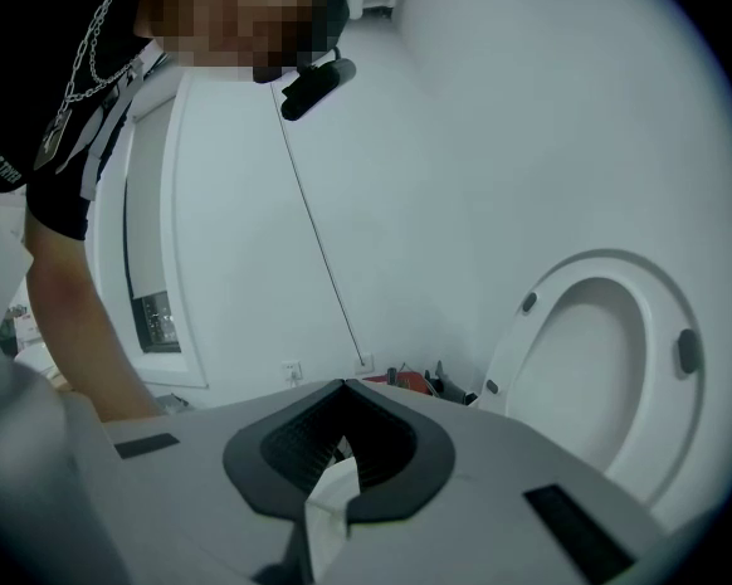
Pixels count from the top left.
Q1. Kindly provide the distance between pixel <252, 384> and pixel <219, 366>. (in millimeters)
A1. ~190 millimeters

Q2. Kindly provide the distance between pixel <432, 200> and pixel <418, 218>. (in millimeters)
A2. ~115 millimeters

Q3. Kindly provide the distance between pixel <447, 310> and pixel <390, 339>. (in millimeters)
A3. ~292 millimeters

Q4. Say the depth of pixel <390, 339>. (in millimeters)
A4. ~828 millimeters

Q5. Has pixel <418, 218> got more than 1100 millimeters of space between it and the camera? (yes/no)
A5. no

